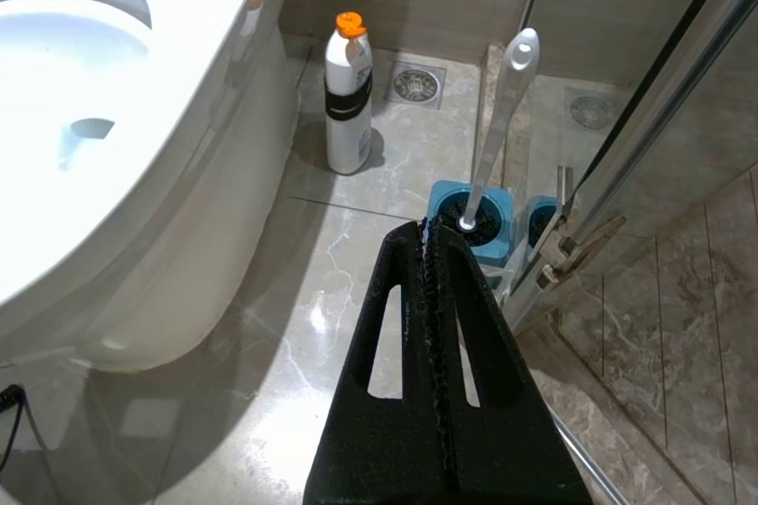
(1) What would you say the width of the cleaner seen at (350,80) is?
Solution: 6.1 centimeters
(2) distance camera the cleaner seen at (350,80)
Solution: 68.2 centimeters
